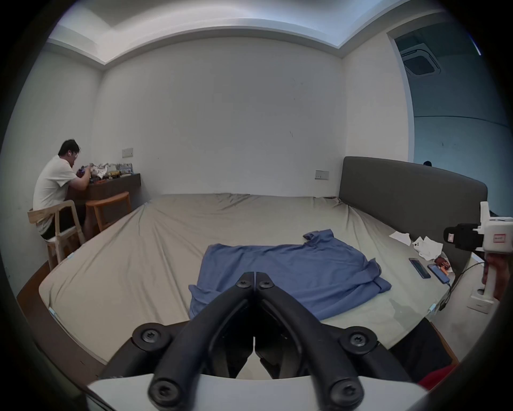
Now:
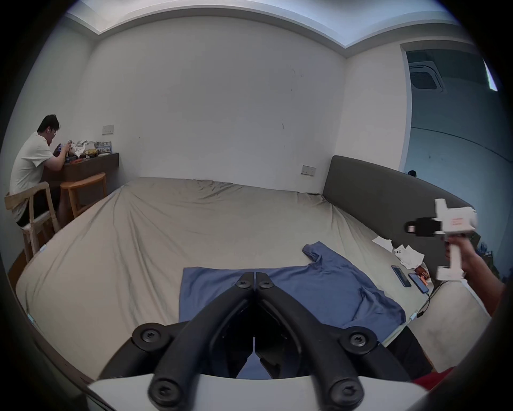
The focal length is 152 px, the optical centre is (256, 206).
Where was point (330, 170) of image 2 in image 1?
[343, 171]
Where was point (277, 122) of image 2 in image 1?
[285, 131]
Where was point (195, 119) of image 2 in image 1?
[208, 137]
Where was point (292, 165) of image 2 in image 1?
[305, 171]
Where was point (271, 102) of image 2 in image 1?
[277, 113]
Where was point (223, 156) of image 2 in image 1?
[238, 169]
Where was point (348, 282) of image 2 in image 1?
[361, 276]
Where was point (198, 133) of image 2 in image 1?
[212, 150]
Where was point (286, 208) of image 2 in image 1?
[301, 213]
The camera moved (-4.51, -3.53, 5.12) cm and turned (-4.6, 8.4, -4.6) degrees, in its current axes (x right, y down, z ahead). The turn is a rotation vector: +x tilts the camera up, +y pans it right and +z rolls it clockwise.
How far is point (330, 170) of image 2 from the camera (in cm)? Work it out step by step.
Same point in image 1: (343, 171)
Lens distortion: too large to triangulate
Depth ≈ 153.8 cm
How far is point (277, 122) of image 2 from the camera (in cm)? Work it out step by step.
Same point in image 1: (285, 131)
Lens distortion: too large to triangulate
Depth ≈ 130.1 cm
